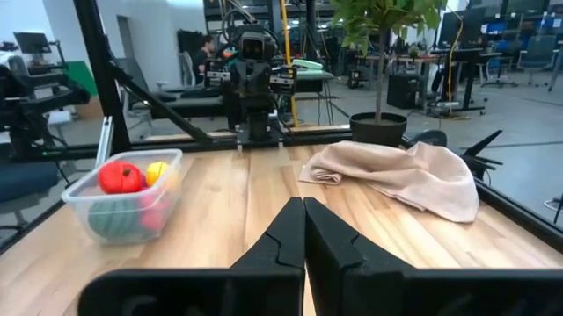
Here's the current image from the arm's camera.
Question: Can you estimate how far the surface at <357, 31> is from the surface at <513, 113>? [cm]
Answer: 435.3cm.

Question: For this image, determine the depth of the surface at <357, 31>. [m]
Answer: 0.545m.

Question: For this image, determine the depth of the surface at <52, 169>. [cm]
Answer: 149.6cm.

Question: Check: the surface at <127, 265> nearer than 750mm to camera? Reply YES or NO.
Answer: YES.

